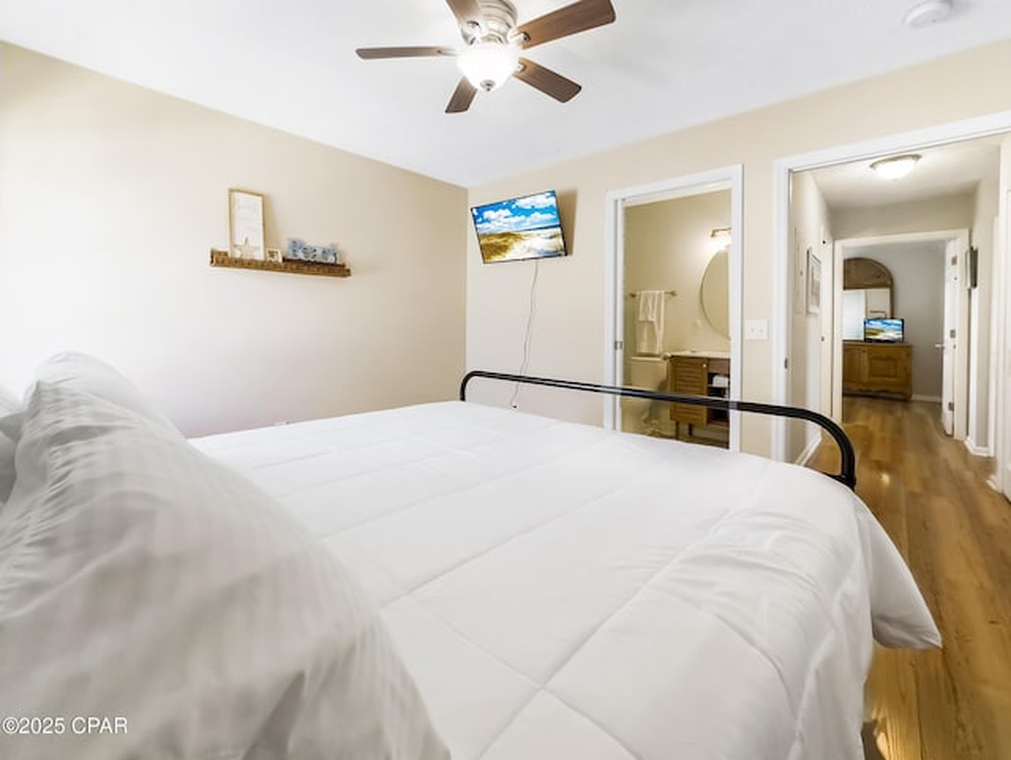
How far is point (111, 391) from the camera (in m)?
1.113
